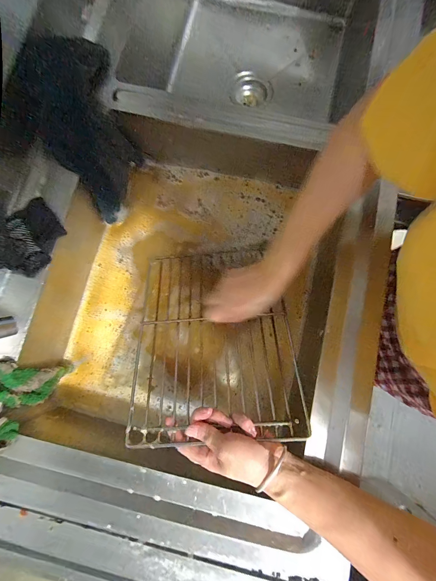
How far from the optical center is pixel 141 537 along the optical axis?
1.032ft

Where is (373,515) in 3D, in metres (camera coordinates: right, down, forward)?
(0.162, 0.234, 0.269)

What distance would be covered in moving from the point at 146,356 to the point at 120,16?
970 millimetres

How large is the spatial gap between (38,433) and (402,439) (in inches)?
60.76

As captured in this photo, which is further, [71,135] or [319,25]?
[319,25]

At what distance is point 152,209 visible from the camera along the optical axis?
1.754 feet

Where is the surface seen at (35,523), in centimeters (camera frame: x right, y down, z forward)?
(-22.8, 29.1, 32.3)

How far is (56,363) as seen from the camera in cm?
47.1

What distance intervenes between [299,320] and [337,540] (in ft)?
0.830

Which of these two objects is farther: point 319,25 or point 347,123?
point 319,25

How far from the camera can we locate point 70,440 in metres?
0.363

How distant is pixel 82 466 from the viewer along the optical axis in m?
0.337

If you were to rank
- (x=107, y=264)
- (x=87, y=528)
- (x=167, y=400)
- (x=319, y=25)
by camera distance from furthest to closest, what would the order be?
(x=319, y=25), (x=107, y=264), (x=167, y=400), (x=87, y=528)

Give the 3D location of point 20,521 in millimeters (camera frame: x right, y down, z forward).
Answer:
(-248, 291, 324)

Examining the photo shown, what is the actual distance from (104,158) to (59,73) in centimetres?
14.0

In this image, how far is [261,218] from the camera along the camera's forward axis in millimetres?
522

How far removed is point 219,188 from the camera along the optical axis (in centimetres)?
53.4

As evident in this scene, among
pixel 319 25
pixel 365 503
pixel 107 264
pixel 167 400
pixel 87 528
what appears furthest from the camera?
pixel 319 25

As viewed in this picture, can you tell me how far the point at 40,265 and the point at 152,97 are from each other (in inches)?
12.58

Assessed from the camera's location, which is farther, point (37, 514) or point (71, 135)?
point (71, 135)

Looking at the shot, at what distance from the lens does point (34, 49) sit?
16.51 inches

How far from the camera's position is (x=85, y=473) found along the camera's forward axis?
335 millimetres

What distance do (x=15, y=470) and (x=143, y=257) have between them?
37.0 cm
